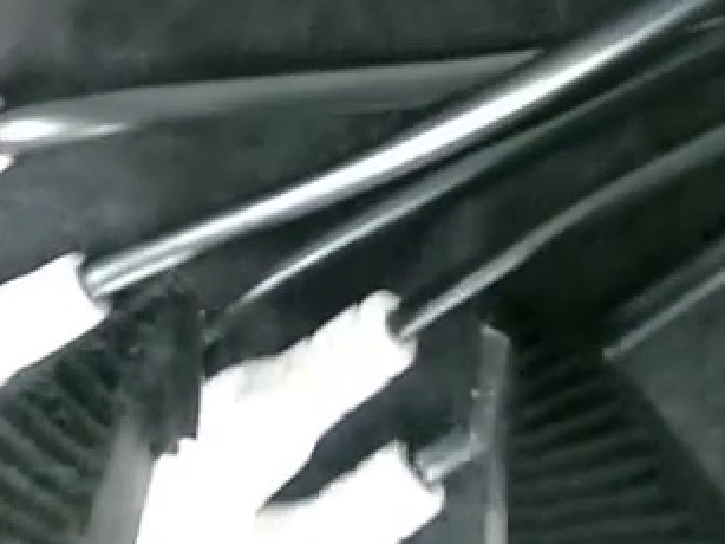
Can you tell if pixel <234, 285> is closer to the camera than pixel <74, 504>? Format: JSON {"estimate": false}
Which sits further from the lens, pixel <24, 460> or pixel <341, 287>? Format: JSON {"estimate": "pixel <341, 287>"}
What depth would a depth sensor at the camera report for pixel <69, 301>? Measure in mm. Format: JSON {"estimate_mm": 132}
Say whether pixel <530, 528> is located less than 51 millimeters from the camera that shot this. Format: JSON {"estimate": false}
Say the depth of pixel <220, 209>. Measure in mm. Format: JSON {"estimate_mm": 126}
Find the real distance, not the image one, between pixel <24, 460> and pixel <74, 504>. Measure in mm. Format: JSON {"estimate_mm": 8}
